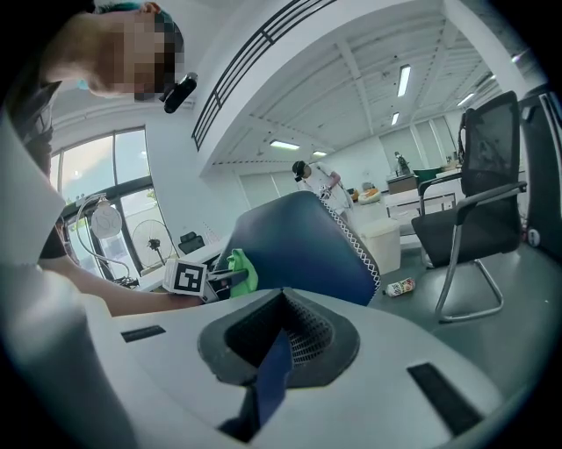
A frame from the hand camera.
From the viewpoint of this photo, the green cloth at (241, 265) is 34.8 centimetres away.
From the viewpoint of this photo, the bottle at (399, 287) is 65.7 centimetres away.
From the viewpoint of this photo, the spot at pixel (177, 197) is 273.1 centimetres away.
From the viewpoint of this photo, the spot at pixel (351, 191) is 568.4 centimetres away.
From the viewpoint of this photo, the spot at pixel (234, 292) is 31.3 centimetres away.
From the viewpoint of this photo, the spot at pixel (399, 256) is 87.1 centimetres away.
